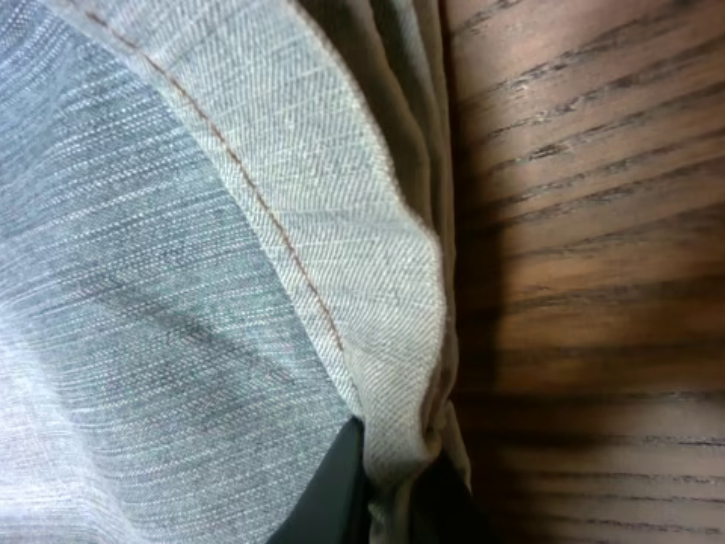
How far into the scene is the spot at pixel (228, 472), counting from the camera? 4.6in
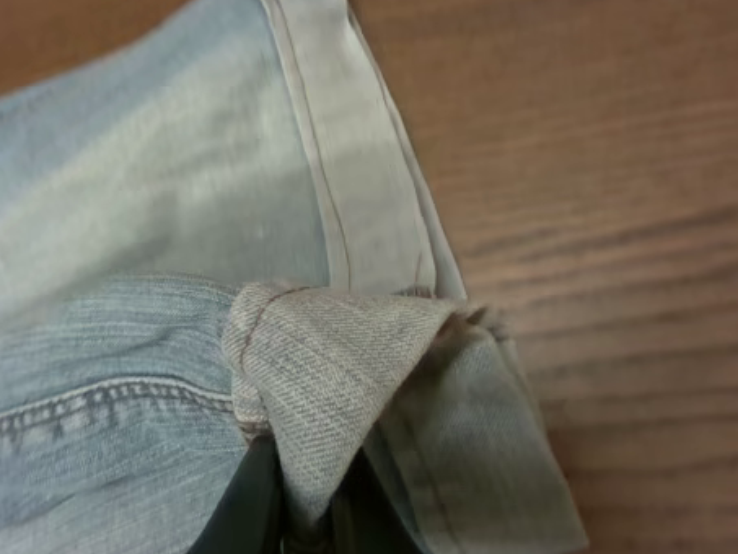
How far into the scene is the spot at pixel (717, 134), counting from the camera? 7.0in
